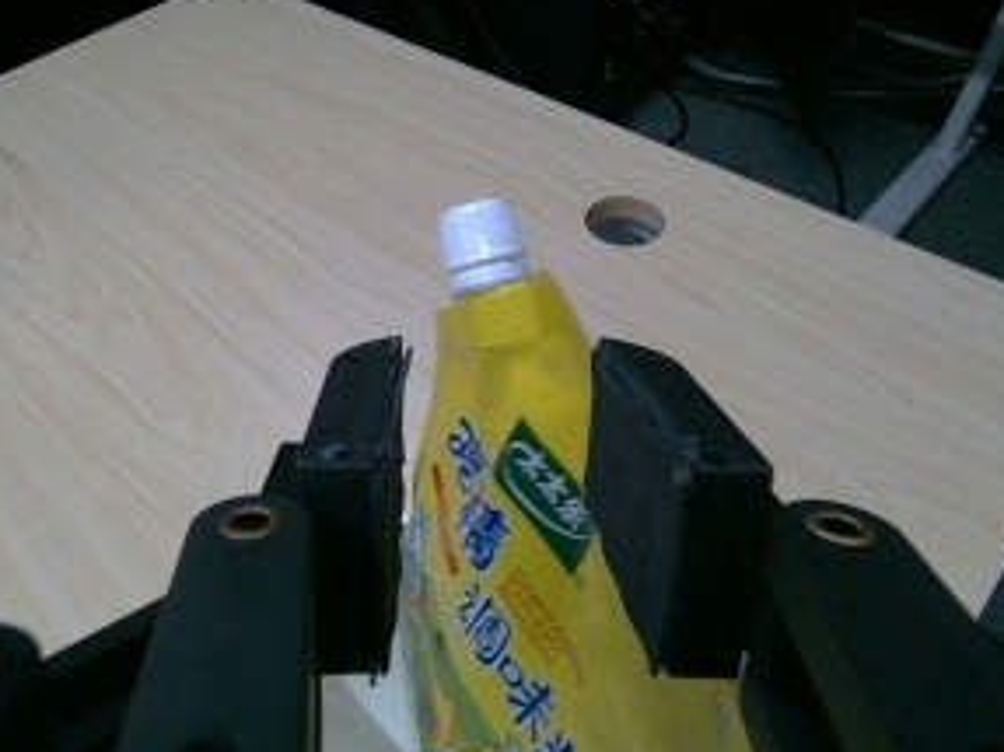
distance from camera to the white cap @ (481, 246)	18.4 cm
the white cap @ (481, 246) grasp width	1.8 cm
